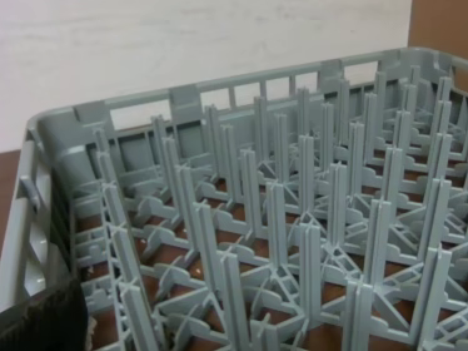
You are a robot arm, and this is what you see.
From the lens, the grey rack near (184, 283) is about 30.6 cm away.
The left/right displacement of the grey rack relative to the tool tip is 8.6 cm to the left.
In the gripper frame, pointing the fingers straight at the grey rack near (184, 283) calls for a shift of 8.6 cm to the left and 13.8 cm down.
